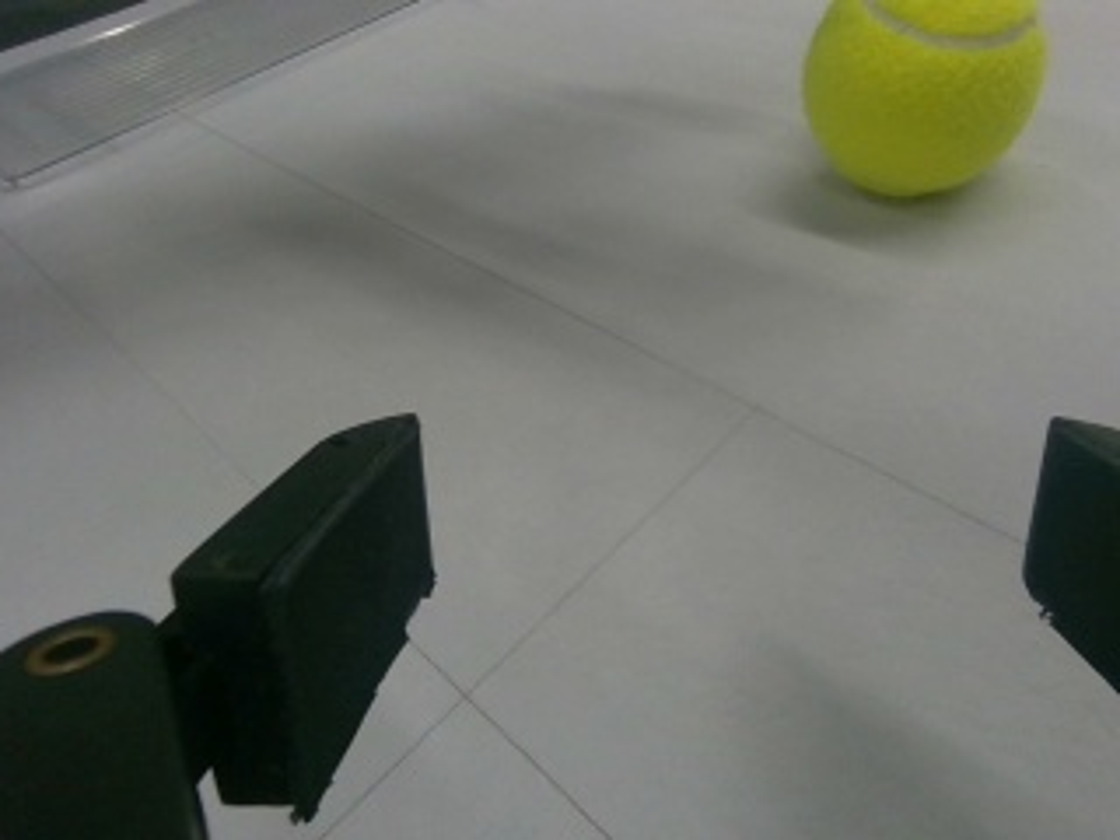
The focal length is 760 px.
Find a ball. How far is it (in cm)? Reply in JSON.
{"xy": [925, 89], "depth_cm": 19.8}
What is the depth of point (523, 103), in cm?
32.6
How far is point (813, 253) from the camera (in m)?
0.231
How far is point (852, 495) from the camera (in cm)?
16.8
